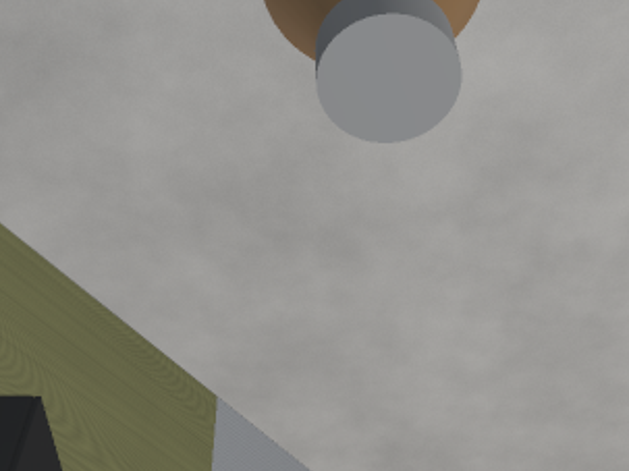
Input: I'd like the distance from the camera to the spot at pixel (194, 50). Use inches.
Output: Maybe 15.4 inches.
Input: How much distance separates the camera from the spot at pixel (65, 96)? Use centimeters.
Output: Depth: 40.4 centimeters.
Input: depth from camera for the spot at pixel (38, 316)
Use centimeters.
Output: I'd estimate 88.4 centimeters.
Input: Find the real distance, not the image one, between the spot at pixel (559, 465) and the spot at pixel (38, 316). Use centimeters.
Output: 51.1 centimeters
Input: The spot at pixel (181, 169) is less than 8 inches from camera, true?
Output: No
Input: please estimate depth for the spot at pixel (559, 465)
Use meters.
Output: Maybe 0.560 meters.
